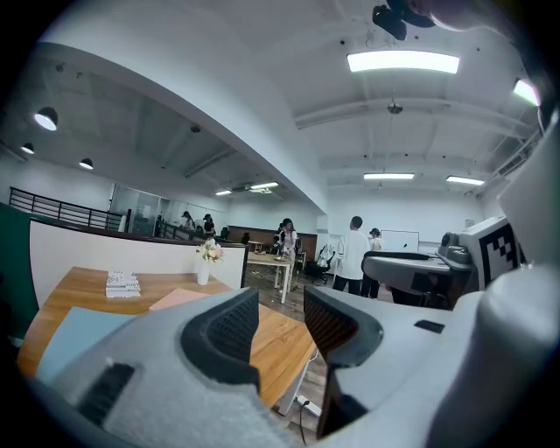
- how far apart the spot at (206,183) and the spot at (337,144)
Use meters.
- around 5.822 meters
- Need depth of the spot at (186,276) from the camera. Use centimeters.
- around 82.9 centimeters
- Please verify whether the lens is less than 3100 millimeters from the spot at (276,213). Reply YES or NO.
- NO
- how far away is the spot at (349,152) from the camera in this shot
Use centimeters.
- around 290.6 centimeters
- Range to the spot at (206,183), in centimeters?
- around 581.4 centimeters
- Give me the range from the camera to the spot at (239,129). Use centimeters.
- around 126.8 centimeters
